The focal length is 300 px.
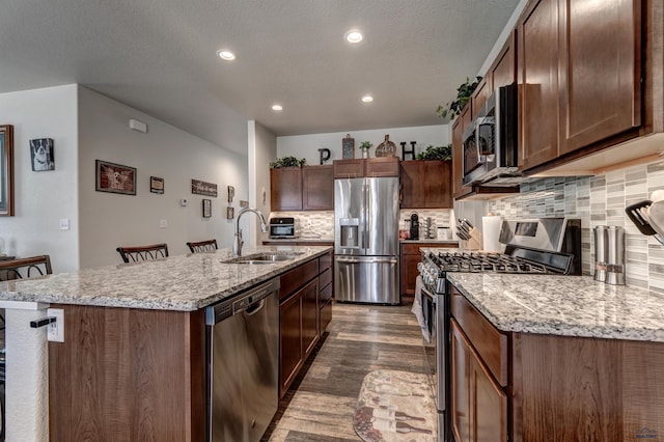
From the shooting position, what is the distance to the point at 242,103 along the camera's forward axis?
12.9ft

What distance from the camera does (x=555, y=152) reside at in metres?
1.17

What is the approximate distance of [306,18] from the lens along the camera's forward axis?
7.48 feet

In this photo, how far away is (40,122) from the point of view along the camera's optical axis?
3.44m

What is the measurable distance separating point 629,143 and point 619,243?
55cm

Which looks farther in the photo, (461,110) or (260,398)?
(461,110)

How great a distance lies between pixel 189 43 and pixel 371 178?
2709mm

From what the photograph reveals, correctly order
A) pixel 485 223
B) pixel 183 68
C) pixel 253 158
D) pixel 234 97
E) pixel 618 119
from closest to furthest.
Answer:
pixel 618 119 < pixel 485 223 < pixel 183 68 < pixel 234 97 < pixel 253 158

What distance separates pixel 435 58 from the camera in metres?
2.88

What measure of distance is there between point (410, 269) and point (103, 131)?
170 inches

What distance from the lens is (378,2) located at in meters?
2.12

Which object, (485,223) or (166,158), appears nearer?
(485,223)

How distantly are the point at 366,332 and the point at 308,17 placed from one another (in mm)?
2956

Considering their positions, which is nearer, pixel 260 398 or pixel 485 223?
pixel 260 398

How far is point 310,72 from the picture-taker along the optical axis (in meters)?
3.10

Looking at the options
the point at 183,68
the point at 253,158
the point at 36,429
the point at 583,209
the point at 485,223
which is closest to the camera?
the point at 36,429

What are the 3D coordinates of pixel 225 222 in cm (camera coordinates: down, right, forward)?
(3, -224, 639)

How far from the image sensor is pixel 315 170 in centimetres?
493

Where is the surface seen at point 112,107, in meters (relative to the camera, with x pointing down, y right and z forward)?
(-1.42, -2.75, 3.80)

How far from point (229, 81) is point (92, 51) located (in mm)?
1187

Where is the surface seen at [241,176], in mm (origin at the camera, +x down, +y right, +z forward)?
(-1044, -2149, 7191)

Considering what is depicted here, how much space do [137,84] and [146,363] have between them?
3406 mm

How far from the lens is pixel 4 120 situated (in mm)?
3584
